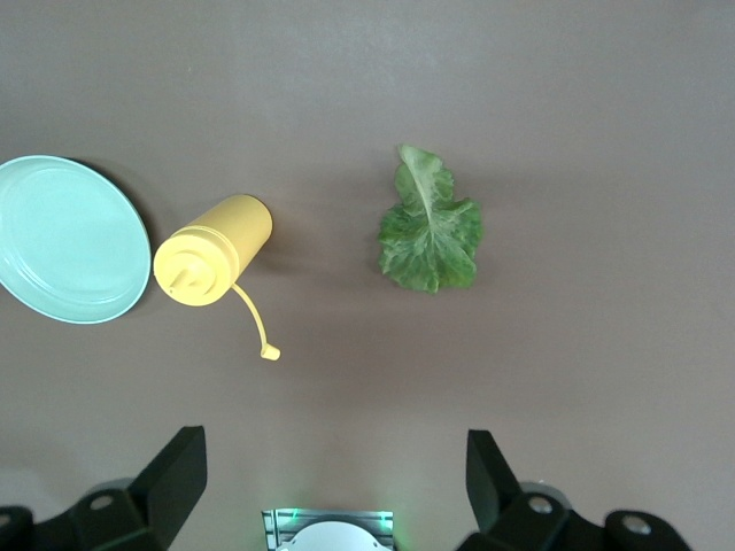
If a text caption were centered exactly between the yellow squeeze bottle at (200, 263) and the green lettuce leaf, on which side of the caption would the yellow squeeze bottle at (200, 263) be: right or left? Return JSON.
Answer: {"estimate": "left"}
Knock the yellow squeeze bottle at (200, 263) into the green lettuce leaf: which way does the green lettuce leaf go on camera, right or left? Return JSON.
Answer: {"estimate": "right"}
